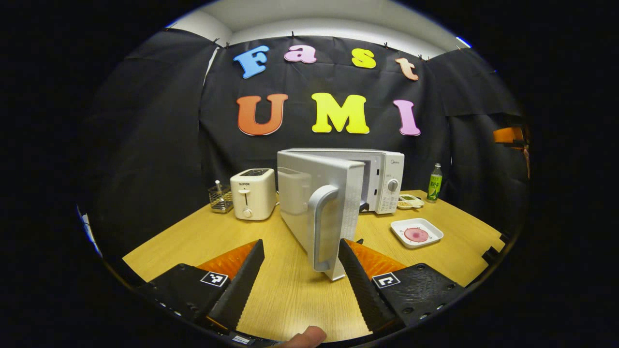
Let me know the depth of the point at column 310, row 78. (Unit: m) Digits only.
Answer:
0.786
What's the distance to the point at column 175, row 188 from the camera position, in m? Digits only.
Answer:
0.628
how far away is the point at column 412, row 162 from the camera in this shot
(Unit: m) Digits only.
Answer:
0.858
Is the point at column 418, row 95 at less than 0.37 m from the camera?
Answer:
no
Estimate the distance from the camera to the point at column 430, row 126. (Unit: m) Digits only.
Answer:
0.805
